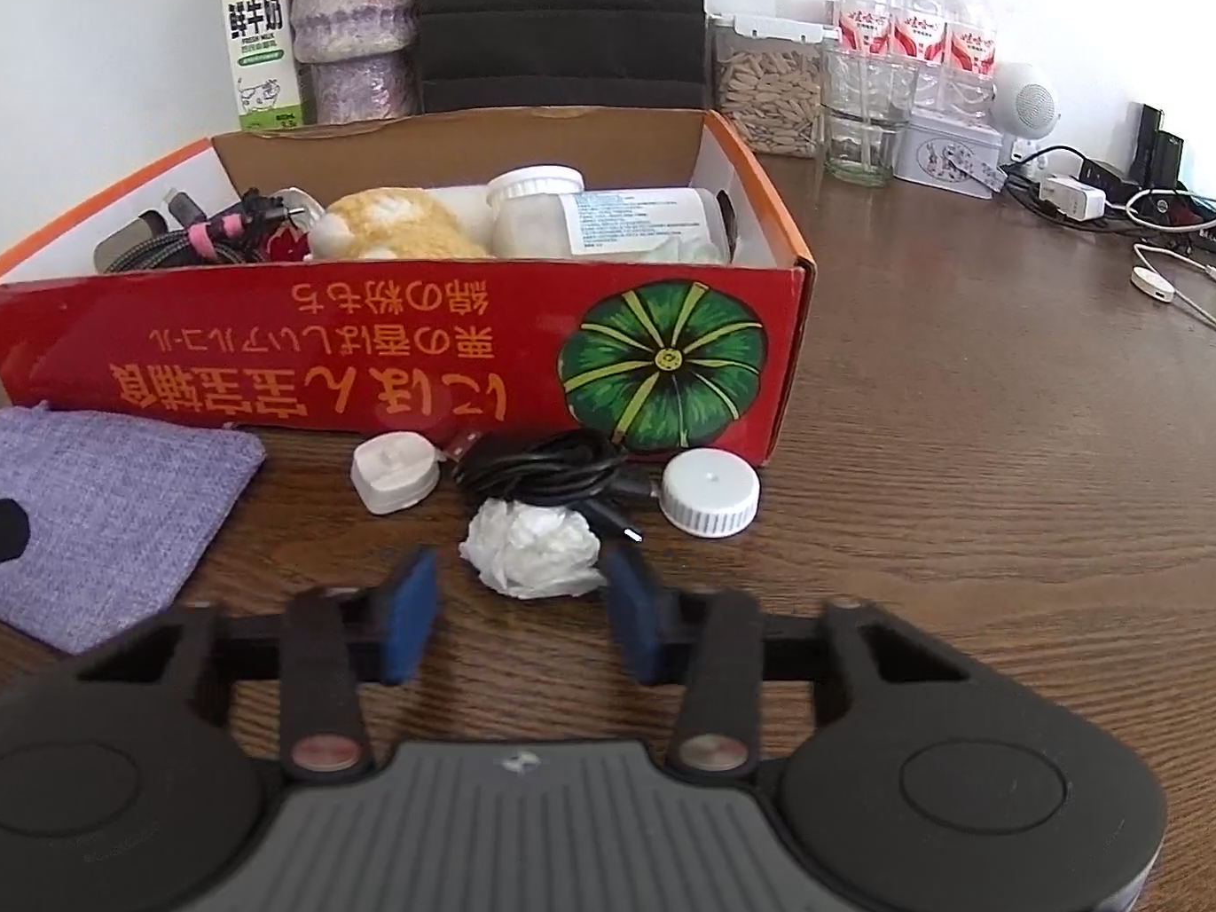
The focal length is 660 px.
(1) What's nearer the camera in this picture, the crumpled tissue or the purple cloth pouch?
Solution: The closer one is the crumpled tissue.
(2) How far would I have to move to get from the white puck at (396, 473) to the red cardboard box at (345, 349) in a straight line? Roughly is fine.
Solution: They're about 4 centimetres apart.
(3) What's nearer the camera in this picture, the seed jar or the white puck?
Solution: The white puck is closer.
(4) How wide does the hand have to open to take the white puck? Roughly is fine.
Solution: I'd say 3 centimetres.
